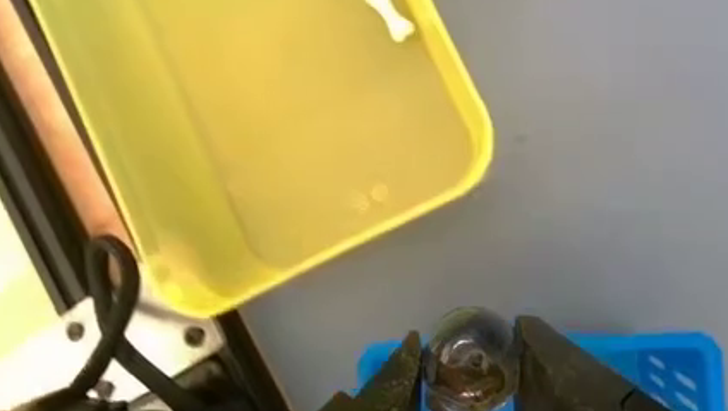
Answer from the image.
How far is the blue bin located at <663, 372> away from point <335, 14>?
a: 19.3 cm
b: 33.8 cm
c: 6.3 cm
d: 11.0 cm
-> a
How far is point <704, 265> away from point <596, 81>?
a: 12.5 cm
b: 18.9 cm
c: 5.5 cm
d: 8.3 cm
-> d
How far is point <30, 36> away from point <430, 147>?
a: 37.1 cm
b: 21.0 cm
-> b
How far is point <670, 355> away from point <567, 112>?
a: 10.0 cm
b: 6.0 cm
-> a
